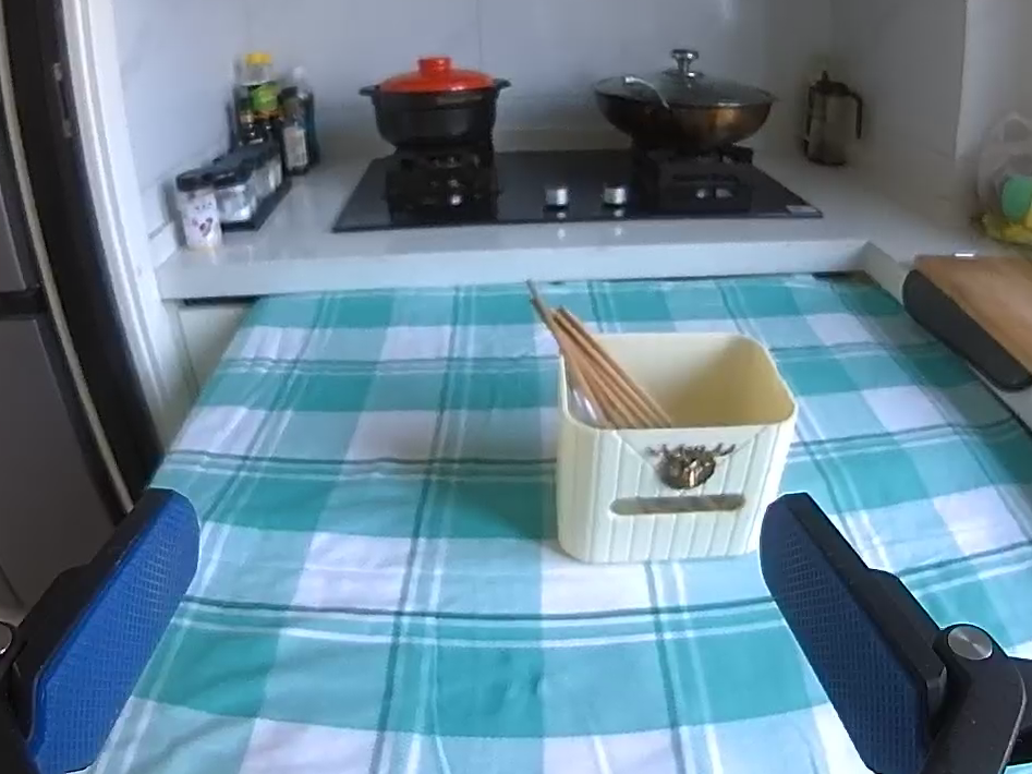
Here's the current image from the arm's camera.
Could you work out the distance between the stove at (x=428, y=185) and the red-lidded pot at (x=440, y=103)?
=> My estimate is 0.140 m.
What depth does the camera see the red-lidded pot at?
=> Roughly 1.040 m from the viewpoint.
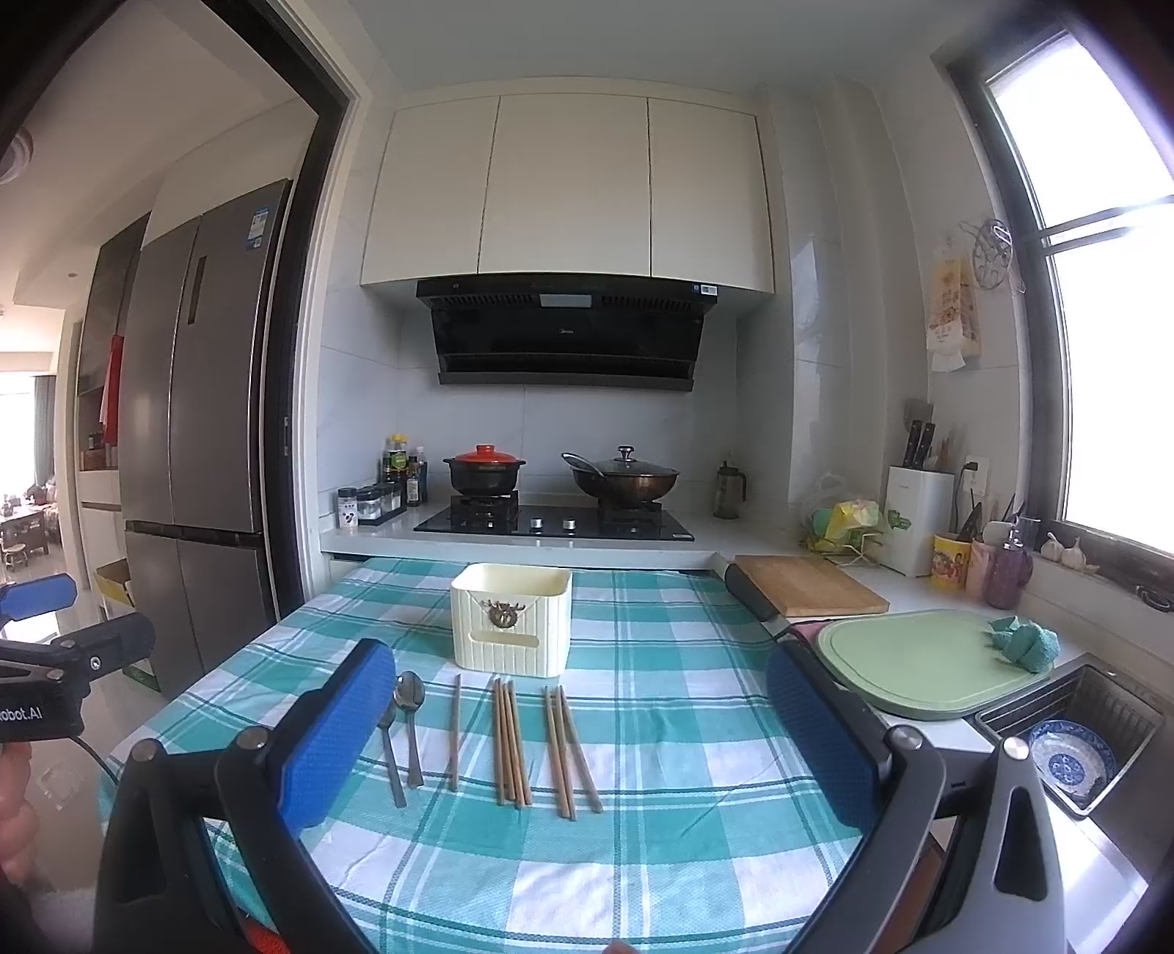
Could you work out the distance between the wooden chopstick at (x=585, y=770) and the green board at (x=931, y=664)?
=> My estimate is 0.475 m.
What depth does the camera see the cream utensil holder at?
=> Roughly 0.589 m from the viewpoint.
